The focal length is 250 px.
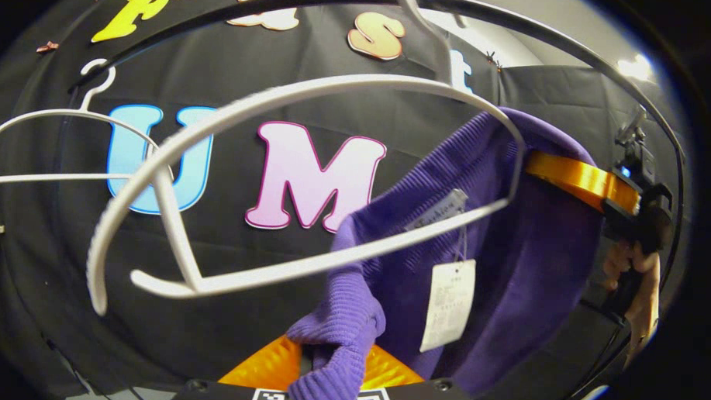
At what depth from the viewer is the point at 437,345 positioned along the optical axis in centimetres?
13.5

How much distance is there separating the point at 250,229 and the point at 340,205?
250 mm

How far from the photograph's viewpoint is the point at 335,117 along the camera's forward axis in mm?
635

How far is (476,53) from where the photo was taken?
0.883 m

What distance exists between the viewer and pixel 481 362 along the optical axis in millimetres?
136

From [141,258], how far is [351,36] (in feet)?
3.135

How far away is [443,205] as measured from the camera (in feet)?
0.418

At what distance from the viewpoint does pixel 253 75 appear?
526 mm

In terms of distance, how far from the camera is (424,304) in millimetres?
133

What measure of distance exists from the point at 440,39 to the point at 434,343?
8.24 inches

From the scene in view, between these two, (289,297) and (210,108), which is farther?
(289,297)

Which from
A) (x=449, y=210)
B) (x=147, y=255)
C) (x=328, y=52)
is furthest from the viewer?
(x=328, y=52)

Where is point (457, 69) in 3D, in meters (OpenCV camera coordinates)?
(0.428, -0.592, 0.811)

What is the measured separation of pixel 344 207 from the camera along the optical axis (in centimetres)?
67.3

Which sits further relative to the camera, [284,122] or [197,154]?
[284,122]

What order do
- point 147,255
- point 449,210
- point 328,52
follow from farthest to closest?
point 328,52 → point 147,255 → point 449,210

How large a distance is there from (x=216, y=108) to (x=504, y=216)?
612 mm

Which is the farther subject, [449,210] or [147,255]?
[147,255]

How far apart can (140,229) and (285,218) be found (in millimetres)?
382

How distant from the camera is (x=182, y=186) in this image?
46.8 cm

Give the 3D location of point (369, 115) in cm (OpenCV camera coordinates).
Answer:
(4.6, -27.4, 67.7)

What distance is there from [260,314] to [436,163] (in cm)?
67.8

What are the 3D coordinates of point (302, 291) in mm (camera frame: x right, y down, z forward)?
(-144, 292, 638)
